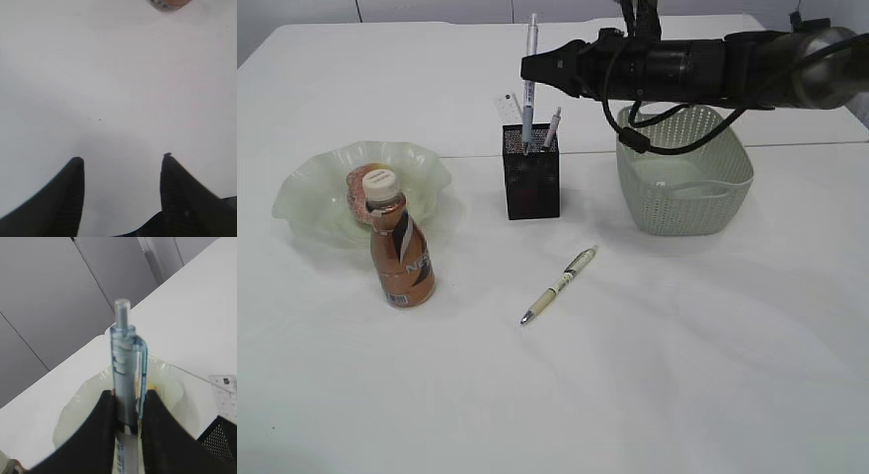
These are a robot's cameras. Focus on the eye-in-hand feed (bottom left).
**Estimate the real-world distance between the pen at (126, 365) and the surface at (223, 438).**
18.6 centimeters

**How far into the scene is the surface at (223, 438), counting from the camera?**
23.7 centimeters

**Tell me the distance from the viewpoint to the pen at (126, 365).**
10.0 centimeters

**Please tell me the depth of the surface at (69, 261) as seen from the camera.**
107.9 centimeters

**Which has the larger depth value, the surface at (179, 386) or the surface at (163, 303)?**
The surface at (163, 303)

